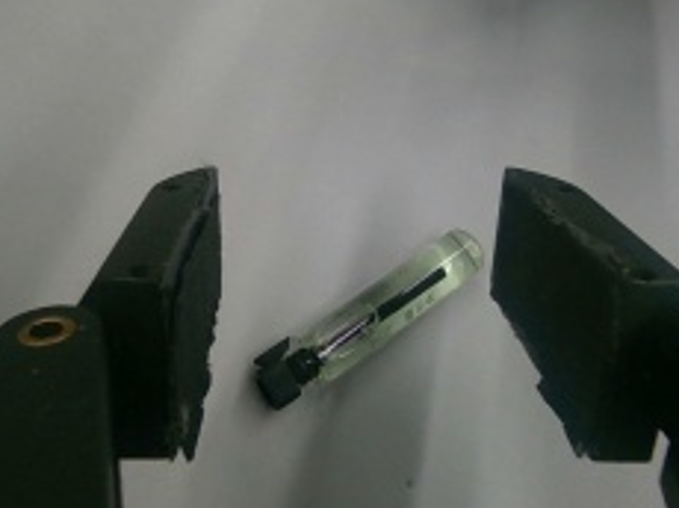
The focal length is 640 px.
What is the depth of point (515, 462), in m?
0.116
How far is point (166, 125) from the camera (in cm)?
15.1
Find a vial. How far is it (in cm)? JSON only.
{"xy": [320, 355], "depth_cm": 11.6}
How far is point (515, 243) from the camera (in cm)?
9.3
